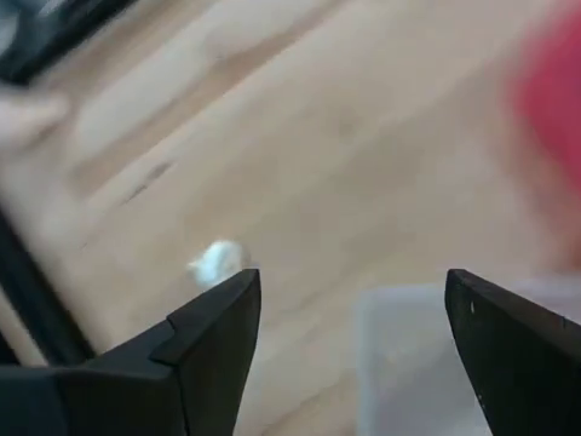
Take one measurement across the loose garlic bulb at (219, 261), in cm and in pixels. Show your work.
Real size: about 4.3 cm
Opposite edges: (191, 274), (244, 250)
Size in pixels = sqrt((244 - 191)^2 + (274 - 250)^2) = 58 px
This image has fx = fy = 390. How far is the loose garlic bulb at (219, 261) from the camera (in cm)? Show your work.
Depth = focal length * real size / size in pixels = 390 * 4.3 / 58 = 28.9 cm
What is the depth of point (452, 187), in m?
0.27
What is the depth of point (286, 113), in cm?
27.8
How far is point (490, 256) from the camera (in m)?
0.26
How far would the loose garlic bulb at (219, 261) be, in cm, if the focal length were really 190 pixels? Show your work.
Depth = focal length * real size / size in pixels = 190 * 4.3 / 58 = 14.1 cm
